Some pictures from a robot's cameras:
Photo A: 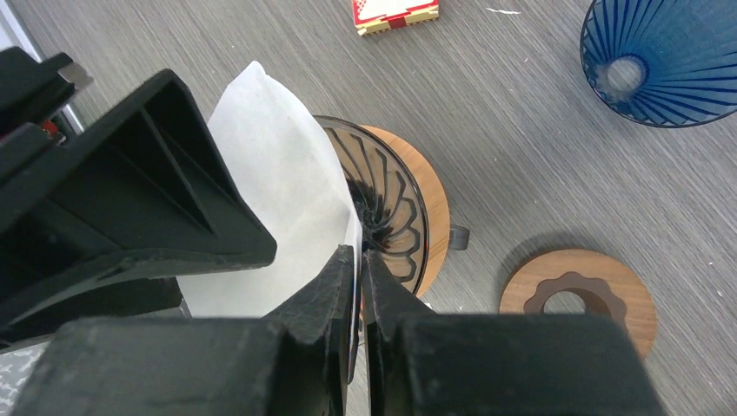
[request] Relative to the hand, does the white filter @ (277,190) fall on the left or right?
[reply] left
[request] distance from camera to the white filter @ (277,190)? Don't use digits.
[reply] one hundred forty-six millimetres
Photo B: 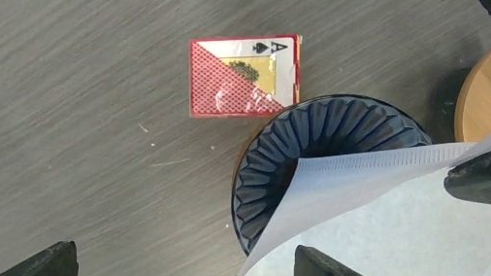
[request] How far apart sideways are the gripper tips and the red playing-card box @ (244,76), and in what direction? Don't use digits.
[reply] right forty-seven millimetres
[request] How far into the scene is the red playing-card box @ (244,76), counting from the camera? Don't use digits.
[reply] three hundred fifty-two millimetres
